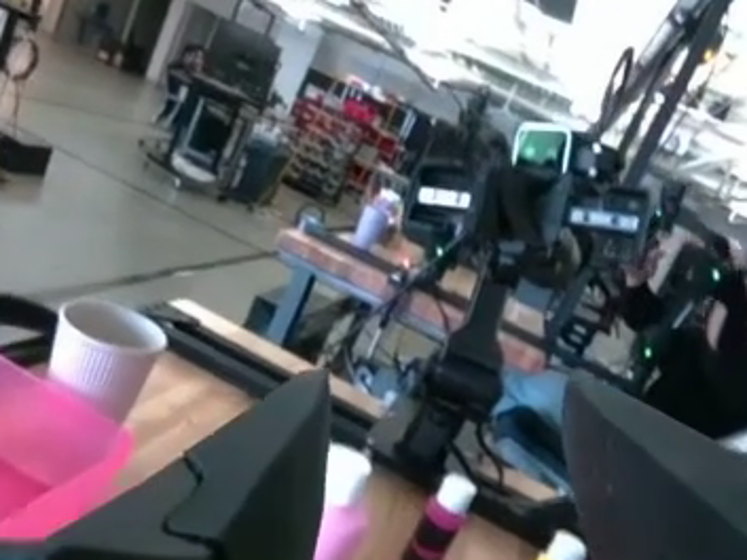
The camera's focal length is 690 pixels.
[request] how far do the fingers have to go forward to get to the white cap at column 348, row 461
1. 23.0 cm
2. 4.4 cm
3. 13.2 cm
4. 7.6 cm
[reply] 1
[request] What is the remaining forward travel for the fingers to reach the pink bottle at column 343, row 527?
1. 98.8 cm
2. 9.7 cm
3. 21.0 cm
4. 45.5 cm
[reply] 3
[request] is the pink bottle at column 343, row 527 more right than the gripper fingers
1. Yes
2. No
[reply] 2
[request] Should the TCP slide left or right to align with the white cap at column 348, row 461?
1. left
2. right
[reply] 1
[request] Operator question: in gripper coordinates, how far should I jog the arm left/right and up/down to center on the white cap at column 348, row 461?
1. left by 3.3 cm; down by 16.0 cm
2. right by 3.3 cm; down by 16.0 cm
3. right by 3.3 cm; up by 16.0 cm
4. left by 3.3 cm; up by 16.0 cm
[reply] 1
